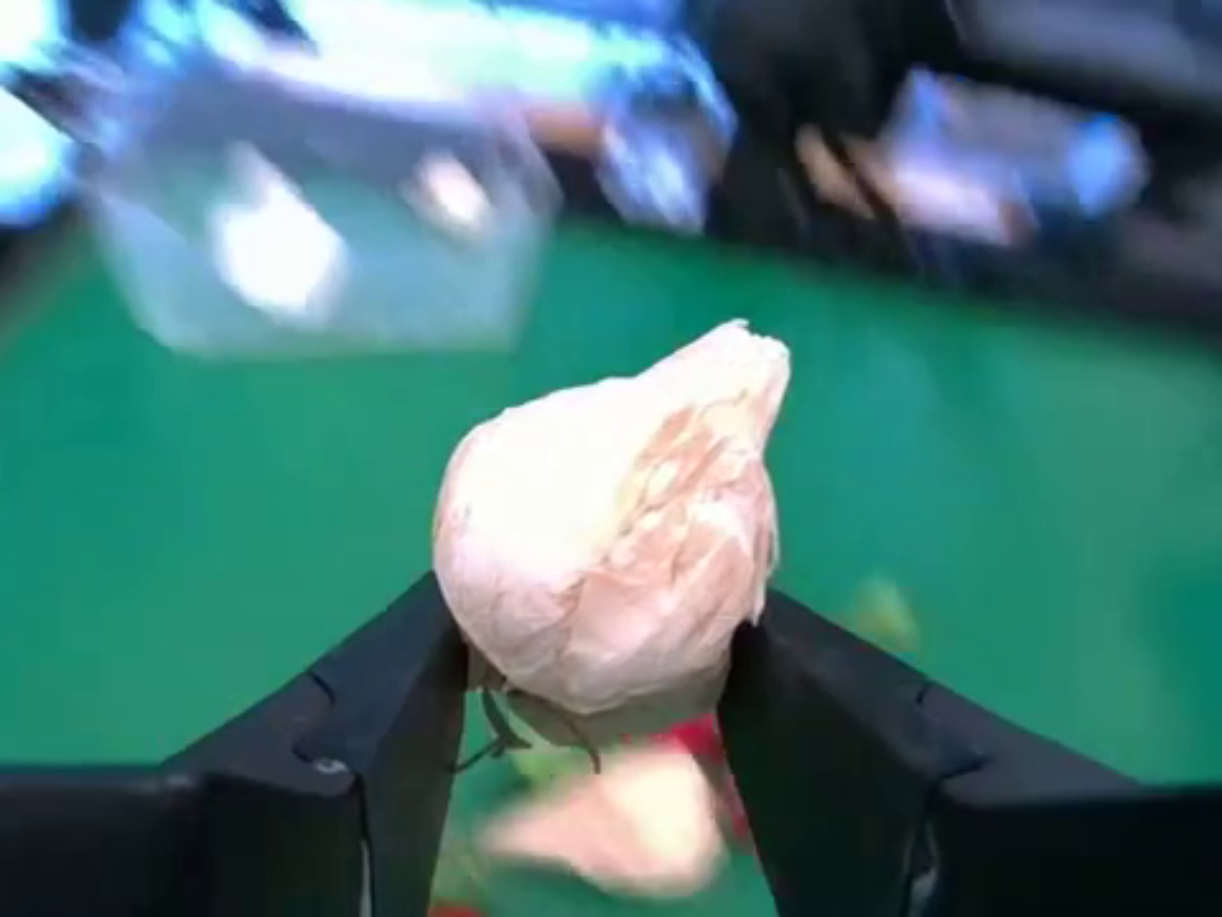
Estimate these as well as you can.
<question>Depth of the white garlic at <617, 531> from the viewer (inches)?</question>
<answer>It's about 3.4 in away.</answer>
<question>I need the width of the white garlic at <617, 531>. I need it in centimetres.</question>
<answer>roughly 3.8 cm</answer>
